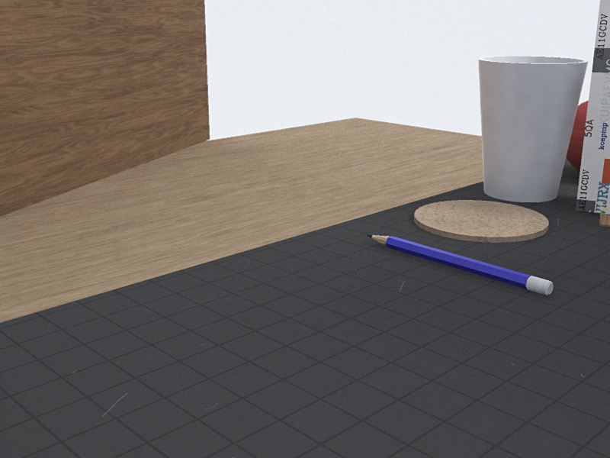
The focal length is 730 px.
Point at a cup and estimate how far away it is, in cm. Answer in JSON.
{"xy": [527, 123], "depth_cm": 57.4}
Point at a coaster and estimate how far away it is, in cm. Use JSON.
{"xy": [481, 220], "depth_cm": 53.4}
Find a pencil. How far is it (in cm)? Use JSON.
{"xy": [467, 264], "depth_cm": 44.0}
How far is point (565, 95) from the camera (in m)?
0.567
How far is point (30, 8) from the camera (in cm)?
378.3
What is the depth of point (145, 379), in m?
0.317
